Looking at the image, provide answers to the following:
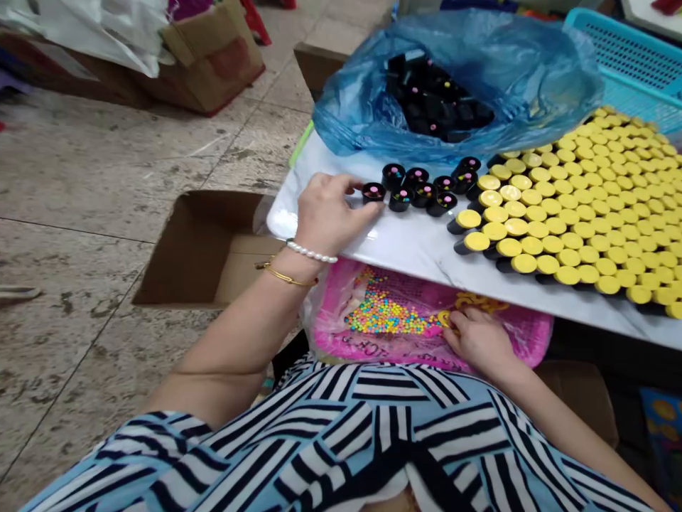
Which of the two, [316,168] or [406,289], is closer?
[316,168]

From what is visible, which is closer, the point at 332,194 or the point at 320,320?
the point at 332,194

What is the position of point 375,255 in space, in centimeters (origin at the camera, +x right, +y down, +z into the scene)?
(4.6, -0.1, 30.7)

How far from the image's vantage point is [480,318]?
328mm

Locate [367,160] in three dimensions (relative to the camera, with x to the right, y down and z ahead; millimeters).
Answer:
(40, -191, 347)

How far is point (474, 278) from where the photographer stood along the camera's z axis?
0.282m

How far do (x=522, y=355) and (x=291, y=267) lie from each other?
0.385 m

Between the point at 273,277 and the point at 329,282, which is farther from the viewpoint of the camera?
the point at 329,282

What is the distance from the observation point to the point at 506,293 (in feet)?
0.895

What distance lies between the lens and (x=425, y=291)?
40.6cm

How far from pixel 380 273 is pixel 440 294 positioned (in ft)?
0.409

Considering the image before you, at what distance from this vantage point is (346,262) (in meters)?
0.350

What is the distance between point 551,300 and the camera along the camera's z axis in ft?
0.869

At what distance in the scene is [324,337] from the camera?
0.349 metres

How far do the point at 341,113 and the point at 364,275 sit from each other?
33.5 cm

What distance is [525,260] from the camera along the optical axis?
0.243m

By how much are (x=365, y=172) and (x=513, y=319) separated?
1.306ft

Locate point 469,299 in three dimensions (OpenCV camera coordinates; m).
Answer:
(0.236, 0.108, 0.388)

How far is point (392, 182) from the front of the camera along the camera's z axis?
1.002 ft

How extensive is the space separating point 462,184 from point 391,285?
25.5 cm

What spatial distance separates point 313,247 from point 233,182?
1.100 m
